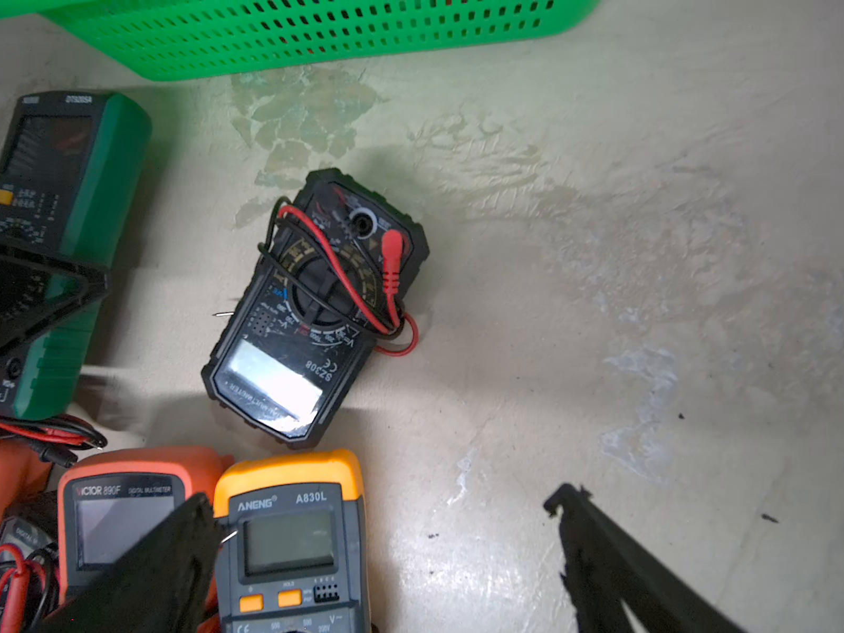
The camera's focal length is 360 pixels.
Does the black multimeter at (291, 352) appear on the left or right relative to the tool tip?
Easy: left.

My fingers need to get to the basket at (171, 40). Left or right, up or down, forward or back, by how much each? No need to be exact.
Approximately 13 cm to the left, 13 cm up and 19 cm forward.

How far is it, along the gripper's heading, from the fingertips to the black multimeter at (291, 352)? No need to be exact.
8 cm along the approach axis.

